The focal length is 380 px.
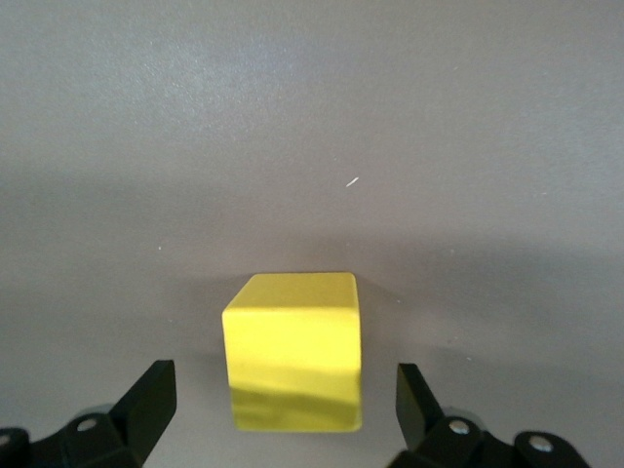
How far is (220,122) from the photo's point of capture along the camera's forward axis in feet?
0.562

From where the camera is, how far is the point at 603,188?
0.543 ft

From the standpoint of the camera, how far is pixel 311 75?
0.165 m

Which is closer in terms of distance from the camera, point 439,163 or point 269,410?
point 269,410

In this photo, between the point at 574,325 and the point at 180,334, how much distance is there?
19.1 cm

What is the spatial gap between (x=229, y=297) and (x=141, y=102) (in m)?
0.100

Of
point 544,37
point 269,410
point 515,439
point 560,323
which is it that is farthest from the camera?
point 560,323

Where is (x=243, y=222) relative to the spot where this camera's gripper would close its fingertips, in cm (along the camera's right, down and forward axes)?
(-2.3, -6.6, 1.5)

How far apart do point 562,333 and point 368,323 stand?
92mm

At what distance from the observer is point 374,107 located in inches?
6.53

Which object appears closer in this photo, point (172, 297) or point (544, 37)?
point (544, 37)

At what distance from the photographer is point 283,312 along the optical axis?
13.1cm

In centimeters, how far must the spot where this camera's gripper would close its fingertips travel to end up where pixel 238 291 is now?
4.7

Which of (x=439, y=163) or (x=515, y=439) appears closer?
(x=515, y=439)

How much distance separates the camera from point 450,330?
7.12 inches

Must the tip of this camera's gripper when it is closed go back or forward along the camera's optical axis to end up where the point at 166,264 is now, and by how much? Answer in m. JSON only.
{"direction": "forward", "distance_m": 0.021}

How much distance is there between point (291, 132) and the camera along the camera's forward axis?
0.170m

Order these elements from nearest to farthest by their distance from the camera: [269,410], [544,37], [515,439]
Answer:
[515,439] < [269,410] < [544,37]

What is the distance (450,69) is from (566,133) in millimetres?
58

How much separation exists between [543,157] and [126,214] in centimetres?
19.4

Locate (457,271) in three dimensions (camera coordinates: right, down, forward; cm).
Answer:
(6.7, 1.7, 17.6)

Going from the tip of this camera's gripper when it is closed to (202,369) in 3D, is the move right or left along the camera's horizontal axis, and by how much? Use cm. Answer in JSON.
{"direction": "left", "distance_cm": 4.7}

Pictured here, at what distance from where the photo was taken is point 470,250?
174mm

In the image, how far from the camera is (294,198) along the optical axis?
175mm

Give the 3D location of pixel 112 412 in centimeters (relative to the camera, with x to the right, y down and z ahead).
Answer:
(-6.1, 5.4, 11.3)

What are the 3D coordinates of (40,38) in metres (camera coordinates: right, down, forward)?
(-0.124, -0.089, 0.170)

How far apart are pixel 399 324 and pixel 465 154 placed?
0.084 metres
